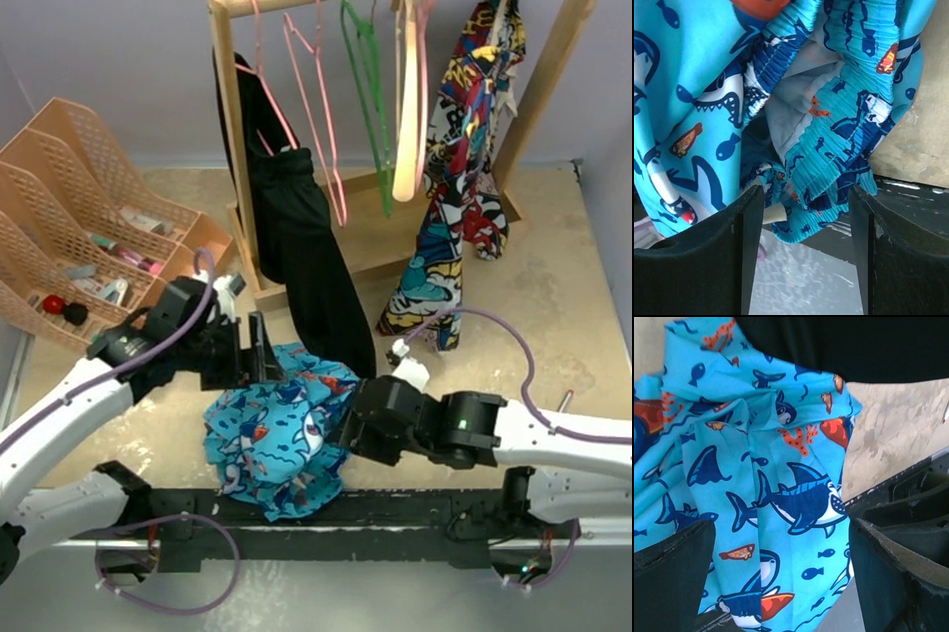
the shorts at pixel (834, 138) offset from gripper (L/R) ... Right 1.8 centimetres.
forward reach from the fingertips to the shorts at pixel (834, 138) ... 4.4 centimetres.
